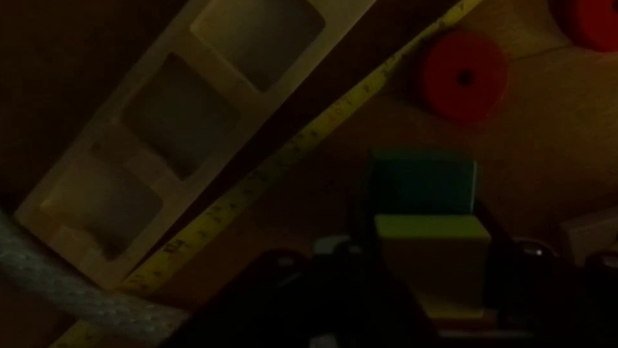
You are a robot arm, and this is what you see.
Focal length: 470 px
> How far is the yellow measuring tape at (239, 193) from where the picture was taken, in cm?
21.2
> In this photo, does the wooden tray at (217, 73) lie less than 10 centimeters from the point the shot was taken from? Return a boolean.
false
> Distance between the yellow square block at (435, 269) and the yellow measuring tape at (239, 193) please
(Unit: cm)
10.3
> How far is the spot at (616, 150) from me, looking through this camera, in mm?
202
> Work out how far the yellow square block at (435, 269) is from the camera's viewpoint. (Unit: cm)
13.9
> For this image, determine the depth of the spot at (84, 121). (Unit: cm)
21.2
